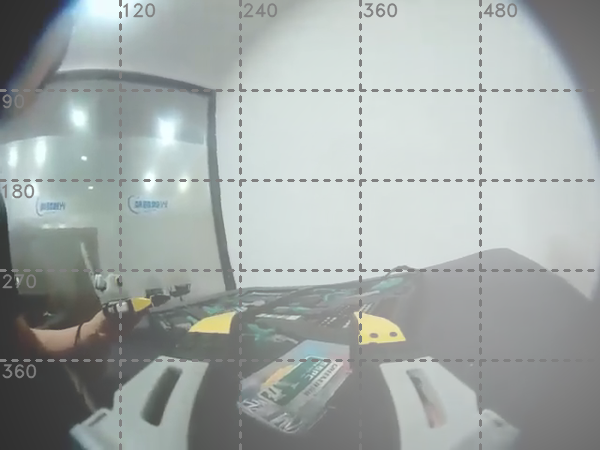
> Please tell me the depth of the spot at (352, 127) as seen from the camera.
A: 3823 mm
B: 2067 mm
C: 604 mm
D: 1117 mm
C
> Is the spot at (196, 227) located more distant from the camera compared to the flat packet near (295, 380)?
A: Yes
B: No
A
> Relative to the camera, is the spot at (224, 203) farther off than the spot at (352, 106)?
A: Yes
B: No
A
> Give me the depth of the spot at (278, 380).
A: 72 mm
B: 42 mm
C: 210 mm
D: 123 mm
D
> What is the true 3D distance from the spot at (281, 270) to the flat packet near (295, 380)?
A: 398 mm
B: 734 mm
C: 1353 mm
B
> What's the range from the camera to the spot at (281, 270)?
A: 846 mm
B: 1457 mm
A
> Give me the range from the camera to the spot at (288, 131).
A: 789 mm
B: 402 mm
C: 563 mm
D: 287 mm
A
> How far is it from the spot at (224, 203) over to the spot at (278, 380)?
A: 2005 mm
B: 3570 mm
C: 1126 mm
C
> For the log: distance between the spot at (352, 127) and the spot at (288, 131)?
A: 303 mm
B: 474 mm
A
